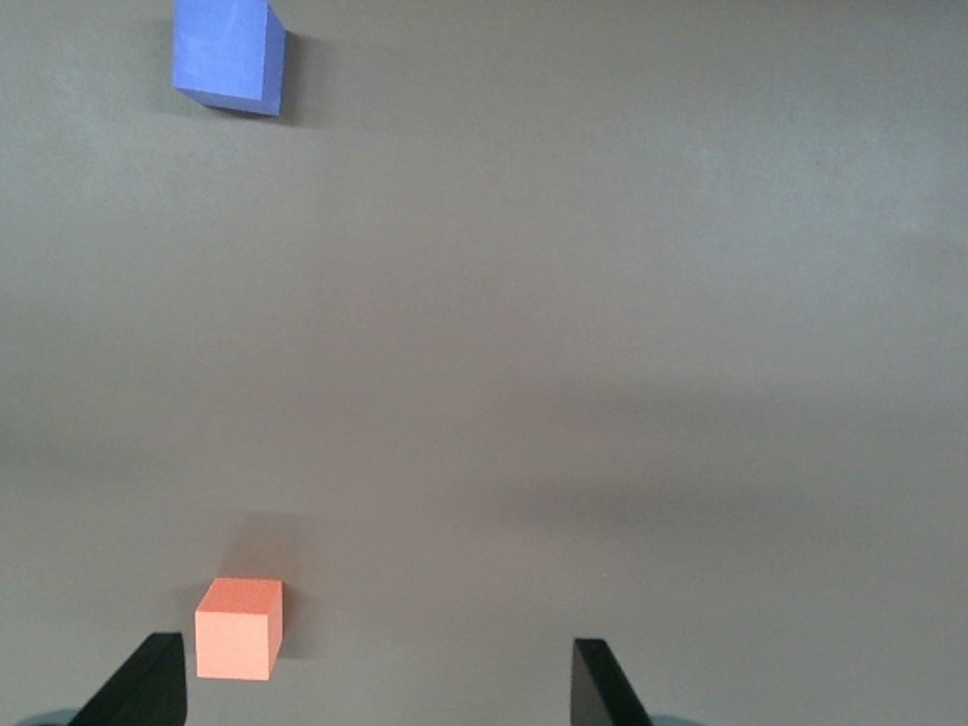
In gripper coordinates, the offset from the fingertips to the purple block at [228, 51] is 11.7cm to the left, 26.3cm up and 29.8cm forward.
The Euclidean distance from the gripper fingertips to the orange block at [240, 629] is 42.2cm.
